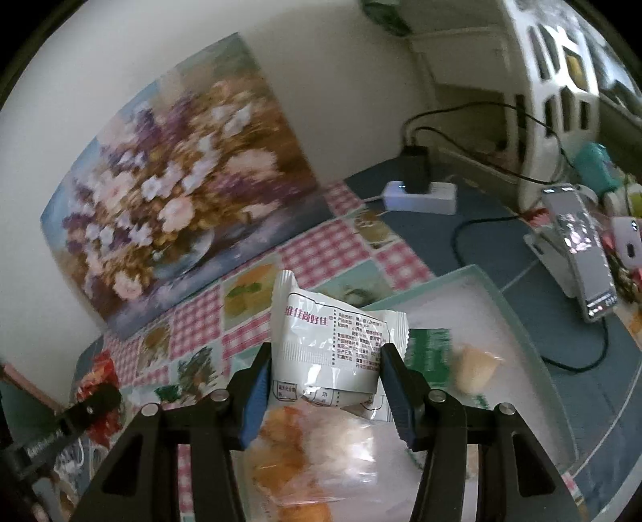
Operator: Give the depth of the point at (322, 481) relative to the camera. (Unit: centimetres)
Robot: approx. 14.5 centimetres
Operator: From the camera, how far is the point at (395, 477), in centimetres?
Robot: approx. 15.1 centimetres
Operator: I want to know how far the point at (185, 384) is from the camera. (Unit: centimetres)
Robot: approx. 29.8 centimetres
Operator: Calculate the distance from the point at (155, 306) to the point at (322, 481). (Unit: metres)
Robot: approx. 0.463 metres
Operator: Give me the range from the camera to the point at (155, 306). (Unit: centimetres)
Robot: approx. 42.7 centimetres
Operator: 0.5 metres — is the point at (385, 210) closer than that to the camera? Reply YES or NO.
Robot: YES
